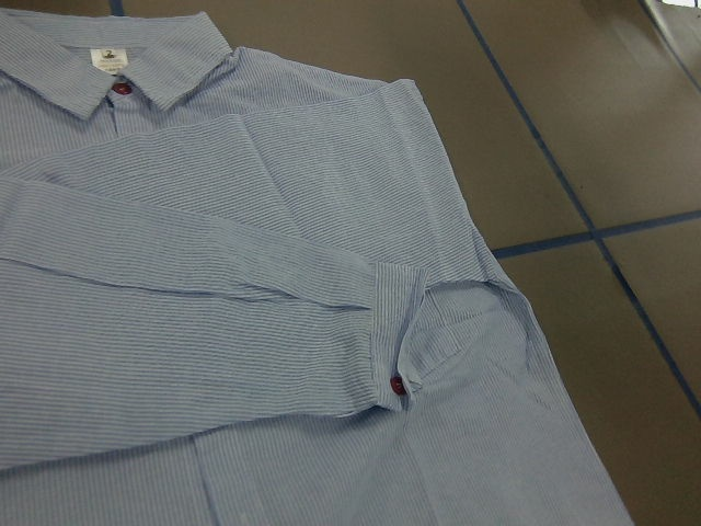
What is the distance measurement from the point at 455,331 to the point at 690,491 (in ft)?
0.747

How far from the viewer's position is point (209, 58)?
1.463ft

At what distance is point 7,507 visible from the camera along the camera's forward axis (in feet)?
0.847

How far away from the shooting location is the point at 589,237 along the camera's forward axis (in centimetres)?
49.8

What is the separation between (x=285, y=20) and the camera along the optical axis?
0.502m

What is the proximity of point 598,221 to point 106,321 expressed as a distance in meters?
0.454

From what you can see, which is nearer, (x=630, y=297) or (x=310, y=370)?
(x=310, y=370)

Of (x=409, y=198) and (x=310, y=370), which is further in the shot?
(x=409, y=198)

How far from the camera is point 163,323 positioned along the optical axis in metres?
0.322

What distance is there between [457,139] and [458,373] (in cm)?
24.1

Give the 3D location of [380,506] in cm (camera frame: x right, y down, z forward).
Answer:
(1.8, 15.0, 31.7)

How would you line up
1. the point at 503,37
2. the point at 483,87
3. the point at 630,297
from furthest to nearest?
1. the point at 503,37
2. the point at 483,87
3. the point at 630,297

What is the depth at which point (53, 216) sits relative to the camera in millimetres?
338

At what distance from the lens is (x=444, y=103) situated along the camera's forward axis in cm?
52.2

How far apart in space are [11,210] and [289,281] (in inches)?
7.36

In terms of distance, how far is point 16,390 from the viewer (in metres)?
0.281

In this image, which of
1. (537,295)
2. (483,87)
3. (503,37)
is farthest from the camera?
(503,37)

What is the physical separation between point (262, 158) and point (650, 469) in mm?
394

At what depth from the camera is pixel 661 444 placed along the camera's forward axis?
16.20 inches

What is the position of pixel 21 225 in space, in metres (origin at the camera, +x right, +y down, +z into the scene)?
(-0.213, -0.026, 0.329)

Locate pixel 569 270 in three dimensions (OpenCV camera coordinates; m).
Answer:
(0.200, 0.004, 0.468)

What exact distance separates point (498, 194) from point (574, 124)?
0.173 metres

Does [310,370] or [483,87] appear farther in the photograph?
[483,87]
